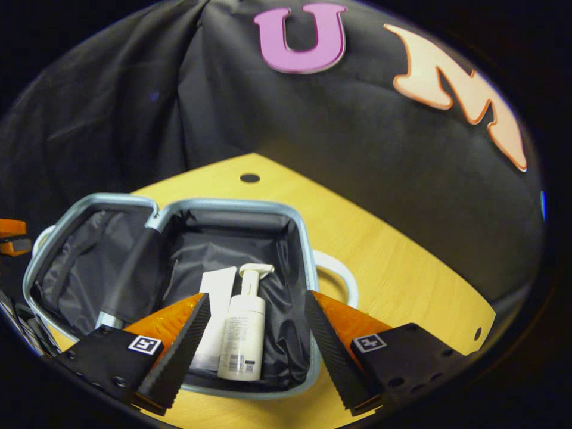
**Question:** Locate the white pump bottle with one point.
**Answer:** (242, 333)

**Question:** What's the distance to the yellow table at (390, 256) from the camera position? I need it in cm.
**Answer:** 36.0

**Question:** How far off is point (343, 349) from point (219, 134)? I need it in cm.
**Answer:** 84.8

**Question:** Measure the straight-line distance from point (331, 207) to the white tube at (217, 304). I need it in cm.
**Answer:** 35.8

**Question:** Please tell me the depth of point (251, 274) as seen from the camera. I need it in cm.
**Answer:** 24.0

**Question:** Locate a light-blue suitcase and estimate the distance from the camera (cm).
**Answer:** (235, 204), 29.5 cm

